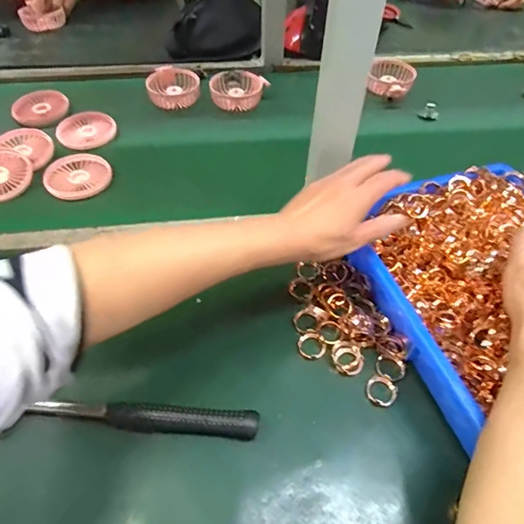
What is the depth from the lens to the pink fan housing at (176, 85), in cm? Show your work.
Opposite edges: (145, 87), (200, 87)
Actual size across the view ≈ 9.7 cm
Size in pixels = 200 - 145 = 55 px
Focal length ≈ 420 px
Distance = focal length * actual size / size in pixels = 420 * 9.7 / 55 = 74.1 cm
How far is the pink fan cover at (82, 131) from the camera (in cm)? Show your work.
Opposite edges: (55, 137), (116, 124)
Actual size across the view ≈ 10.0 cm
Size in pixels = sqrt((116 - 55)^2 + (137 - 124)^2) = 62 px
Distance = focal length * actual size / size in pixels = 420 * 10.0 / 62 = 67.7 cm
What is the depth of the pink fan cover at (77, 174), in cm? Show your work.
Opposite edges: (43, 183), (112, 169)
Actual size across the view ≈ 10.3 cm
Size in pixels = sqrt((112 - 43)^2 + (183 - 169)^2) = 70 px
Distance = focal length * actual size / size in pixels = 420 * 10.3 / 70 = 61.8 cm
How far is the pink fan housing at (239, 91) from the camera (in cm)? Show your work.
Opposite edges: (208, 84), (270, 84)
Actual size across the view ≈ 11.1 cm
Size in pixels = 270 - 208 = 62 px
Distance = focal length * actual size / size in pixels = 420 * 11.1 / 62 = 75.2 cm
